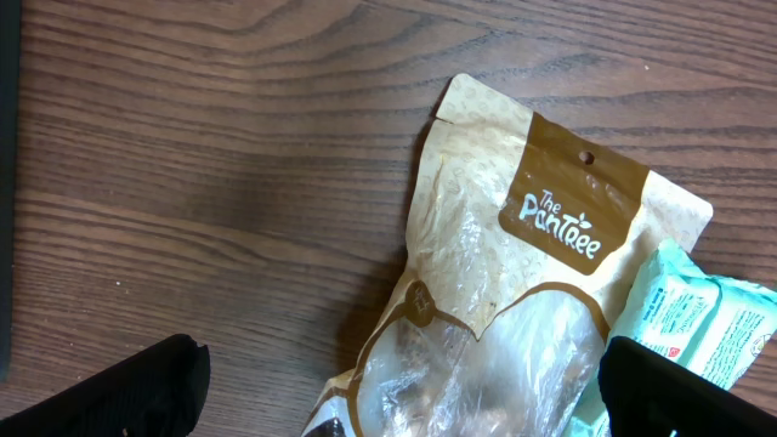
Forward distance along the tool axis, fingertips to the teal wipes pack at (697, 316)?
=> Roughly 7.1 centimetres.
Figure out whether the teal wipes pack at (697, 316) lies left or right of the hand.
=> Right.
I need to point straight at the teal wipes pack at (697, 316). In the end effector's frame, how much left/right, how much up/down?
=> 14.2 centimetres right and 4.7 centimetres down.
